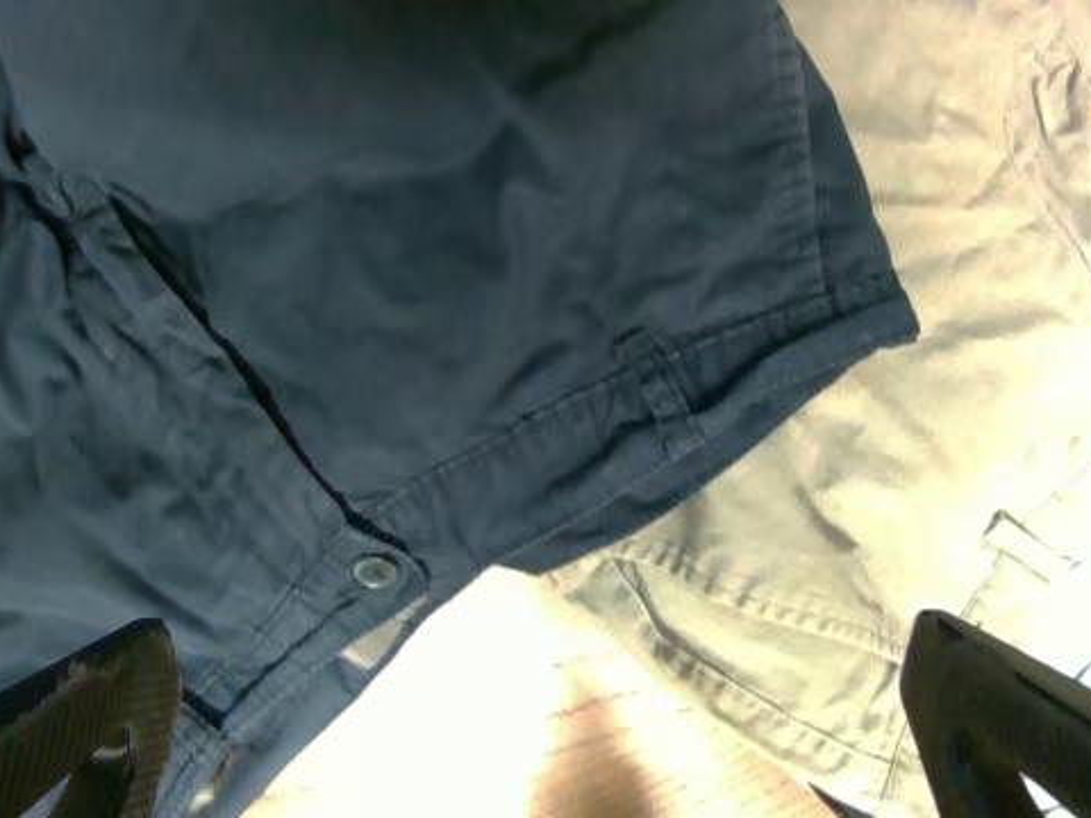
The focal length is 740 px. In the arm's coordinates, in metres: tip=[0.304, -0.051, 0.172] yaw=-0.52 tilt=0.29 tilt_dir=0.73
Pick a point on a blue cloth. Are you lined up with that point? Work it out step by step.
Blue cloth: at (321, 285)
Going straight down, the gripper lands at: (495, 452)
Error right in the picture ≈ -0.051 m
Error up in the picture ≈ 0.051 m
Picture right, in the arm's axes = (cos(yaw), sin(yaw)) = (cos(-0.52), sin(-0.52)) = (0.868, -0.497)
Picture up, in the arm's axes = (-sin(yaw), cos(yaw)) = (0.497, 0.868)
Move = error right × picture right + error up × picture up = -0.051 × (0.868, -0.497) + 0.051 × (0.497, 0.868) = (-0.019, 0.070) m
Target = tip + move = (0.304, -0.051) + (-0.019, 0.070) = (0.285, 0.019) m
Distance to move = √((-0.019)² + 0.070²) = 0.073 m
Lined up (within 0.02 m)? 0.073 ≥ 0.02, so no
